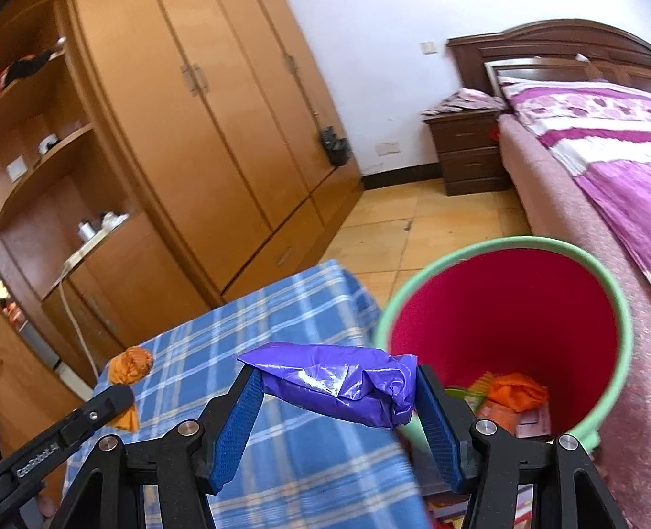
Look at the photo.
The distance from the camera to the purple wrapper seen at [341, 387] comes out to 10 centimeters.
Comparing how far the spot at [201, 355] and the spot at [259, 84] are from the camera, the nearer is the spot at [201, 355].
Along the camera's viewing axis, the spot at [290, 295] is 44 centimeters out.
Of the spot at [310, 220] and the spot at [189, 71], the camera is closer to the spot at [189, 71].
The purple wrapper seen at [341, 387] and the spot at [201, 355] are 37 centimeters apart.
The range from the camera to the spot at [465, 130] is 143 centimeters.
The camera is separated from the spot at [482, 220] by 138 centimeters.
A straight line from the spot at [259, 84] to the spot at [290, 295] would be 128 centimeters long.
